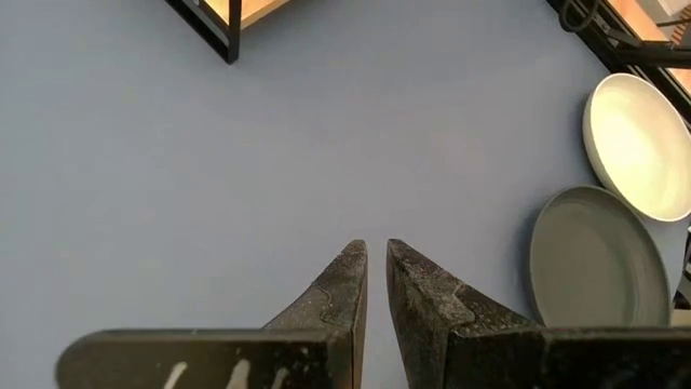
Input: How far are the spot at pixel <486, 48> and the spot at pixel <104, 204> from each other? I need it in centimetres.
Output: 41 centimetres
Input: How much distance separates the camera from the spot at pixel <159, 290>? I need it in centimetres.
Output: 24 centimetres
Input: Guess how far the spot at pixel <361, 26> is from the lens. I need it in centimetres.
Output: 35 centimetres
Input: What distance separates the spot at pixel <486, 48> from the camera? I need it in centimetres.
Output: 41 centimetres
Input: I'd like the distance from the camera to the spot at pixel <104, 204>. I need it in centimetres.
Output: 24 centimetres
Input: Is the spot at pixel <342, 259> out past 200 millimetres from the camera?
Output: No
